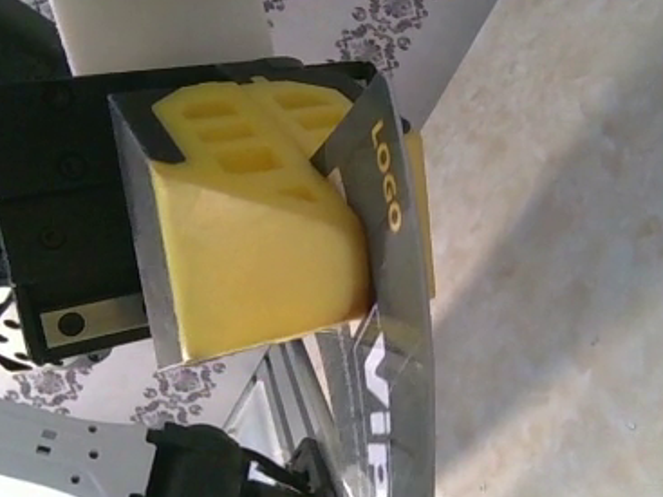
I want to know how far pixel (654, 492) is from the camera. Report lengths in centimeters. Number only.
30.0
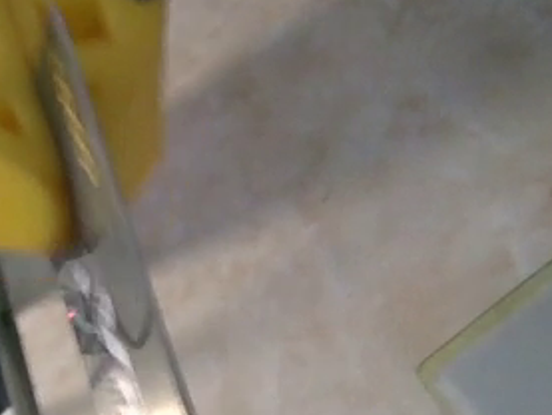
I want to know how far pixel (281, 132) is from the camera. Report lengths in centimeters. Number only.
45.1
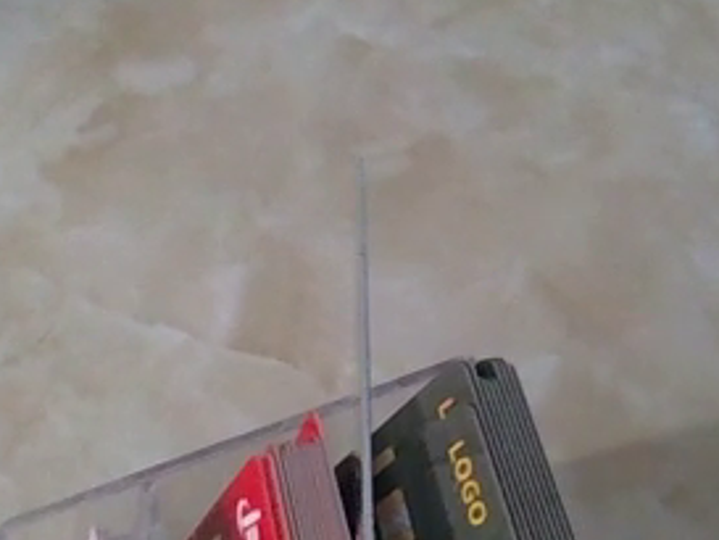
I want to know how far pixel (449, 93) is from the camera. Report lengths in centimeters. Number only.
31.4
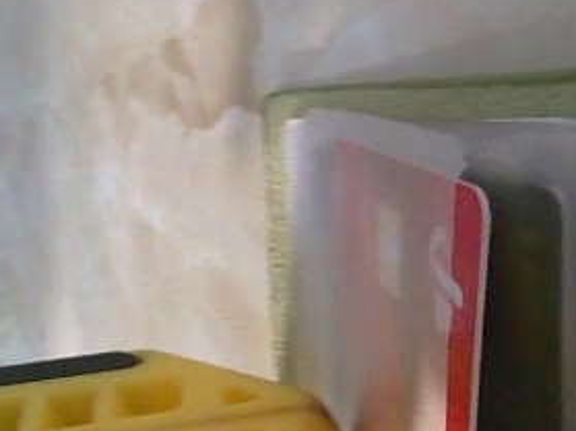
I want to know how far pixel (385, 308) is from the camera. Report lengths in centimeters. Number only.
11.0
